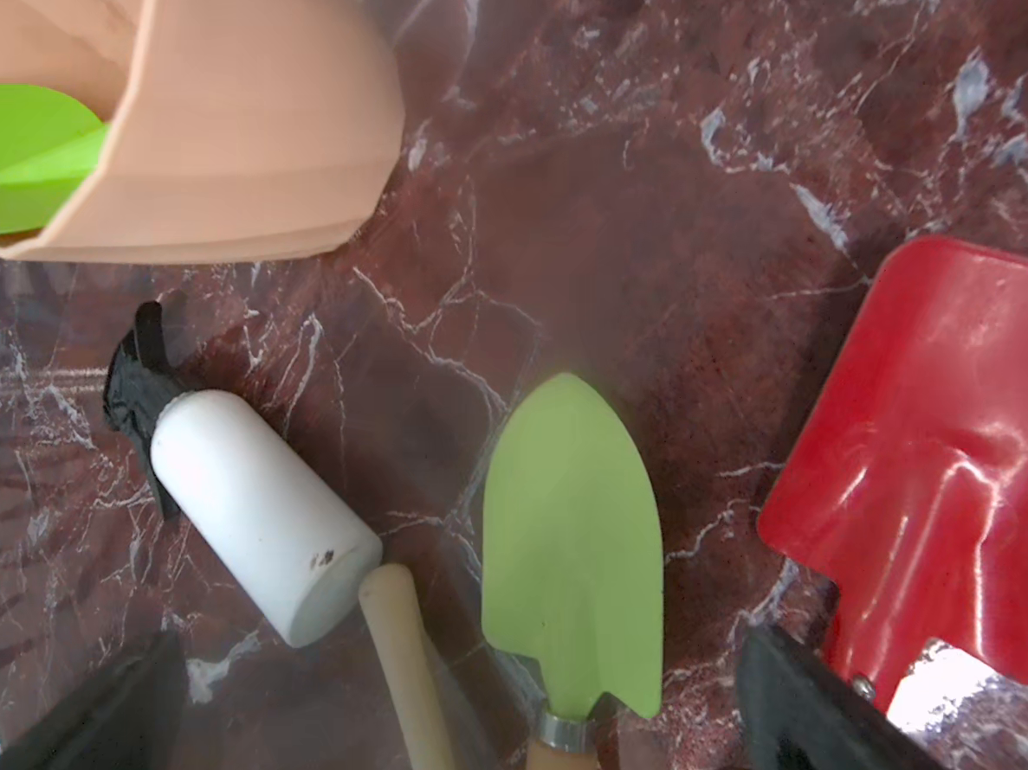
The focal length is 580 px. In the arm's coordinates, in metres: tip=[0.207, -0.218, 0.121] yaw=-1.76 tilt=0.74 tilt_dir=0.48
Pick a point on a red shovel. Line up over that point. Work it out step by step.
Red shovel: at (1004, 469)
Spot straight below the gripper: (619, 515)
Gap right in the picture ≈ 0.094 m
Gap up in the picture ≈ 0.019 m
Picture right, in the arm's axes = (cos(yaw), sin(yaw)) = (cos(-1.76), sin(-1.76)) = (-0.188, -0.982)
Picture up, in the arm's axes = (-sin(yaw), cos(yaw)) = (0.982, -0.188)
Move = gap right * picture right + gap up * picture up = 0.094 * (-0.188, -0.982) + 0.019 * (0.982, -0.188) = (0.001, -0.096) m
Target = tip + move = (0.207, -0.218) + (0.001, -0.096) = (0.208, -0.314) m
Length of the move = sqrt(0.001^2 + (-0.096)^2) = 0.096 m
Already lined up (within 0.02 m)? 0.096 >= 0.02, so no
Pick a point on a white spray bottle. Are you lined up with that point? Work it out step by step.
White spray bottle: at (256, 513)
Spot straight below the gripper: (619, 515)
Gap right in the picture ≈ -0.135 m
Gap up in the picture ≈ -0.009 m
Picture right, in the arm's axes = (cos(yaw), sin(yaw)) = (cos(-1.76), sin(-1.76)) = (-0.188, -0.982)
Picture up, in the arm's axes = (-sin(yaw), cos(yaw)) = (0.982, -0.188)
Move = gap right * picture right + gap up * picture up = -0.135 * (-0.188, -0.982) + (-0.009) * (0.982, -0.188) = (0.017, 0.134) m
Target = tip + move = (0.207, -0.218) + (0.017, 0.134) = (0.224, -0.084) m
Length of the move = sqrt(0.017^2 + 0.134^2) = 0.135 m
Lined up (within 0.02 m)? 0.135 >= 0.02, so no
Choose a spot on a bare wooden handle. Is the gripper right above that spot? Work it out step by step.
Bare wooden handle: at (411, 659)
Spot straight below the gripper: (619, 515)
Gap right in the picture ≈ -0.077 m
Gap up in the picture ≈ -0.056 m
Picture right, in the arm's axes = (cos(yaw), sin(yaw)) = (cos(-1.76), sin(-1.76)) = (-0.188, -0.982)
Picture up, in the arm's axes = (-sin(yaw), cos(yaw)) = (0.982, -0.188)
Move = gap right * picture right + gap up * picture up = -0.077 * (-0.188, -0.982) + (-0.056) * (0.982, -0.188) = (-0.041, 0.086) m
Target = tip + move = (0.207, -0.218) + (-0.041, 0.086) = (0.166, -0.132) m
Length of the move = sqrt((-0.041)^2 + 0.086^2) = 0.095 m
Lined up (within 0.02 m)? 0.095 >= 0.02, so no
